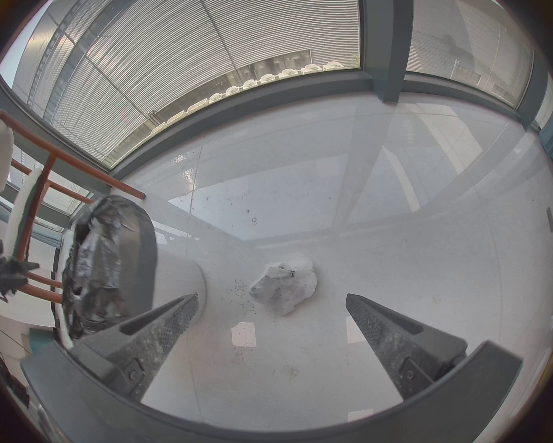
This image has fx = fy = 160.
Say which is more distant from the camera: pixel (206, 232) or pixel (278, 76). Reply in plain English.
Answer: My answer is pixel (278, 76).
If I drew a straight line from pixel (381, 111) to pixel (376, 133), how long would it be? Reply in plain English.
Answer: Looks like 4.6 in.
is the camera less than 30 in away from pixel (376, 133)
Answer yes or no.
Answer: yes
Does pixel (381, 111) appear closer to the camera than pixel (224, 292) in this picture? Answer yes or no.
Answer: no
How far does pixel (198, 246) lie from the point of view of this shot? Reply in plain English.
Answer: I'd say 14.3 in.
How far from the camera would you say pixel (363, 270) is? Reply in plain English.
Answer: 10.2 in.
